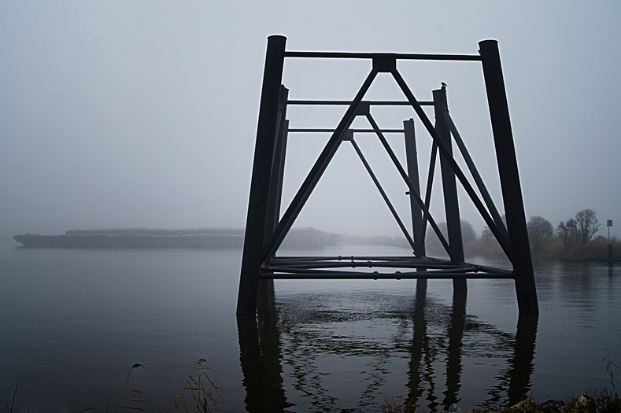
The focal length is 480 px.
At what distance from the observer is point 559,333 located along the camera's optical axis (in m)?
8.36

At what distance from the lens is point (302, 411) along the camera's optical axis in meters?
4.40

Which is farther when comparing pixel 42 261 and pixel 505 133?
pixel 42 261

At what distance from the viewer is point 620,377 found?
5.65 metres

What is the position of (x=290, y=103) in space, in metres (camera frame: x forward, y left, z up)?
(13.53, 0.57, 2.89)

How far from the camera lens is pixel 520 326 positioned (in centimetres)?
894

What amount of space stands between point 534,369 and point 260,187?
565cm

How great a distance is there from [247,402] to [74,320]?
738 cm

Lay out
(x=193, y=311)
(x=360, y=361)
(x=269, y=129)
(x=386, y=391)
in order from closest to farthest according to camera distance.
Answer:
(x=386, y=391), (x=360, y=361), (x=269, y=129), (x=193, y=311)

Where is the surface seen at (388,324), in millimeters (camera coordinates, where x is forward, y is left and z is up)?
(9330, -1507, -2282)

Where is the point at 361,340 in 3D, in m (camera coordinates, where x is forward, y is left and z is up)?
(7.79, -0.83, -2.16)

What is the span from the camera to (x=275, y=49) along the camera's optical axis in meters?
9.80

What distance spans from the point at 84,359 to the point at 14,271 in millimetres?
26620

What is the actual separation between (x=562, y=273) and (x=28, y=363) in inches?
947

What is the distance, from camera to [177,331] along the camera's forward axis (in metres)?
8.88

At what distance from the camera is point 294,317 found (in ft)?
33.8

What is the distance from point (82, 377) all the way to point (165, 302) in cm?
779

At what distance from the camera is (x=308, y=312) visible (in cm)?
1102

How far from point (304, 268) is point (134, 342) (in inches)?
159

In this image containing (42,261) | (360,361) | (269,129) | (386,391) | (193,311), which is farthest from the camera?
(42,261)

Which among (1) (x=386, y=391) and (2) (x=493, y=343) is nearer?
(1) (x=386, y=391)

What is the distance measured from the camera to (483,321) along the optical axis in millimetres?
9700

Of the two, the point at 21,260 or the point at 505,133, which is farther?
the point at 21,260
